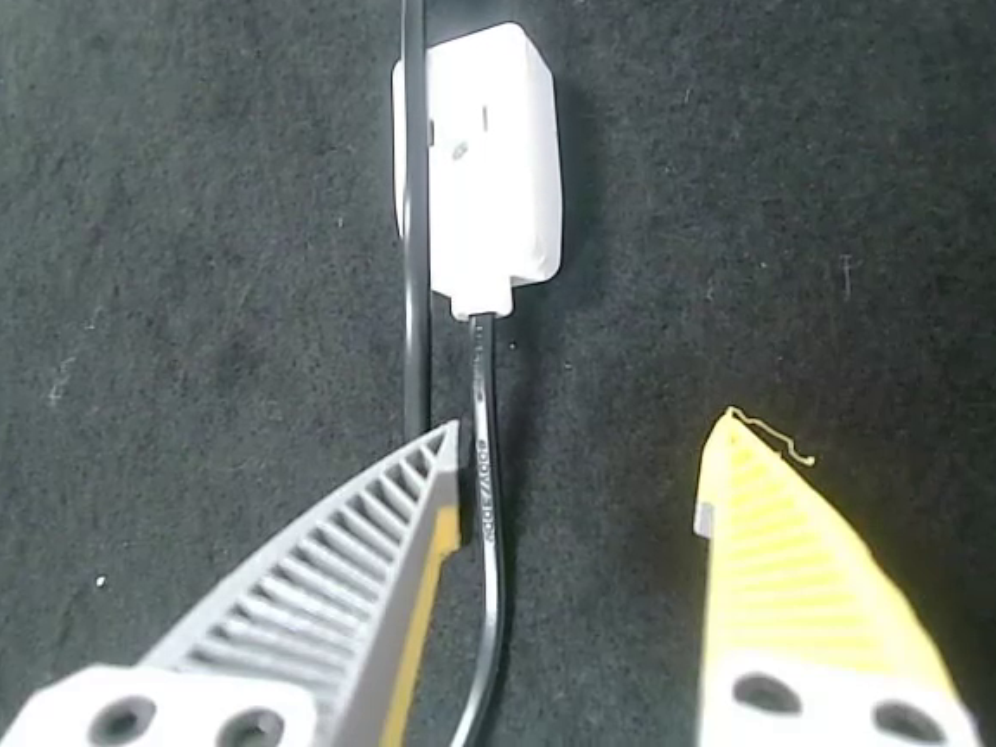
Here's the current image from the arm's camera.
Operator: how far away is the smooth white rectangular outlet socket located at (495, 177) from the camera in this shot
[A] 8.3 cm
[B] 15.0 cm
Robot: [B] 15.0 cm
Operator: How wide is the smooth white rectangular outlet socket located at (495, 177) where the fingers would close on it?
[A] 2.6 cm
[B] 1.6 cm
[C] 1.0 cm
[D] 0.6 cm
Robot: [A] 2.6 cm
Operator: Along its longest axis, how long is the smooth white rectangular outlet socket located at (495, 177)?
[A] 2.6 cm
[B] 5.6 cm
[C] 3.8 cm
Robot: [B] 5.6 cm
